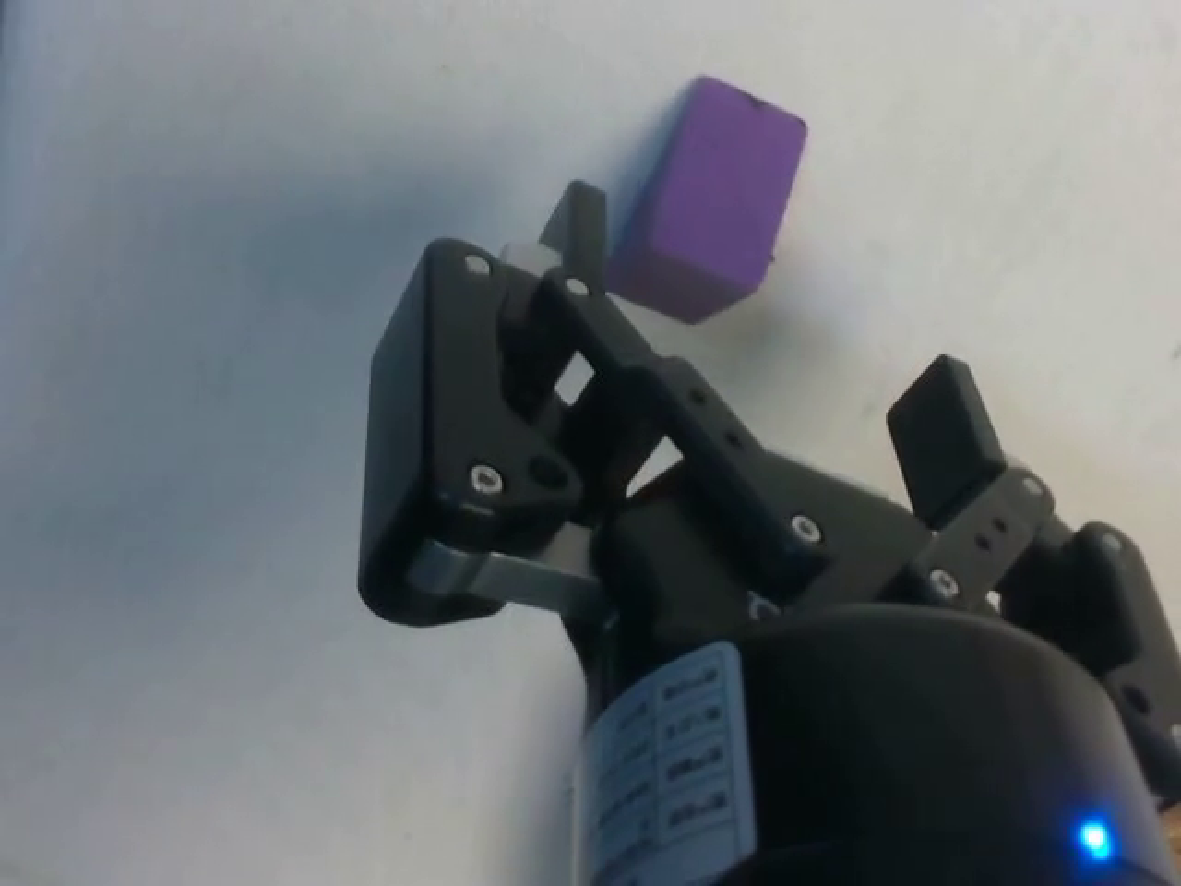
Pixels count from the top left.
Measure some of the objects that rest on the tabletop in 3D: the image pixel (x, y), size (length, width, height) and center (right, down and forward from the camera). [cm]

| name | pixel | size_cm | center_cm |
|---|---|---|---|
| purple block | [702, 235] | [5.5, 3.1, 2.9] | [2.6, -5.3, 26.6] |

